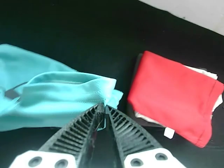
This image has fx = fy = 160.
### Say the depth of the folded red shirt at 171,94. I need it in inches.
11.5 inches

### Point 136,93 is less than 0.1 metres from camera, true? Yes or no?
no

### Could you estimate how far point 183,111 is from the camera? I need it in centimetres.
28.5 centimetres

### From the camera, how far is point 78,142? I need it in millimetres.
89 millimetres

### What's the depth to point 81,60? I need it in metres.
0.341 metres

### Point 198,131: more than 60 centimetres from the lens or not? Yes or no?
no

